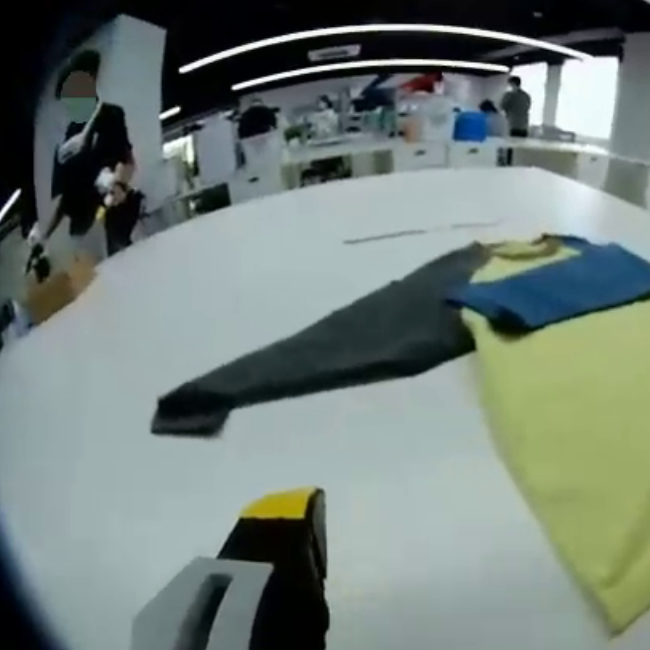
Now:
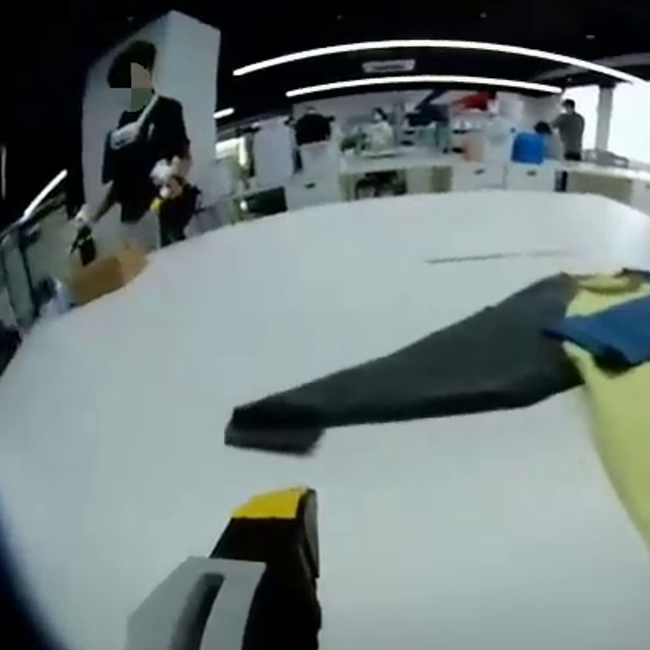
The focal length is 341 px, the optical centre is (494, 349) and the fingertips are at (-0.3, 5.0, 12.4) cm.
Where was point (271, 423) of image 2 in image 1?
[188, 409]
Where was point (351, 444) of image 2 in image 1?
[254, 422]
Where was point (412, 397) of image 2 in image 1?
[309, 373]
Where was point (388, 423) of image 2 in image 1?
[287, 399]
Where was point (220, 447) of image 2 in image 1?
[147, 436]
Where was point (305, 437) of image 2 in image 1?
[214, 419]
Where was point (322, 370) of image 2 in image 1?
[234, 355]
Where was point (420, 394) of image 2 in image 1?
[316, 370]
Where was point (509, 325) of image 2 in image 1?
[413, 297]
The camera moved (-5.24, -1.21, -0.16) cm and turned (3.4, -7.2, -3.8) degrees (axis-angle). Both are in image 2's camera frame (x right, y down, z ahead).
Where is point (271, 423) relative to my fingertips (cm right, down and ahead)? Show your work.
Same point in image 1: (188, 409)
Lens distortion: too large to triangulate
Depth ≈ 21.4 cm
Right of the camera ≈ -17.0 cm
Down from the camera ≈ 5.6 cm
Offset = (right, down, depth) − fingertips = (-17.0, 5.6, 21.4) − (-0.3, 5.0, 12.4) = (-16.7, 0.6, 9.0) cm
Between the fingers? no
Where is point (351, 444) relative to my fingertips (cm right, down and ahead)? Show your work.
Same point in image 1: (254, 422)
Lens distortion: too large to triangulate
Depth ≈ 21.8 cm
Right of the camera ≈ -10.1 cm
Down from the camera ≈ 6.7 cm
Offset = (right, down, depth) − fingertips = (-10.1, 6.7, 21.8) − (-0.3, 5.0, 12.4) = (-9.8, 1.7, 9.4) cm
Between the fingers? no
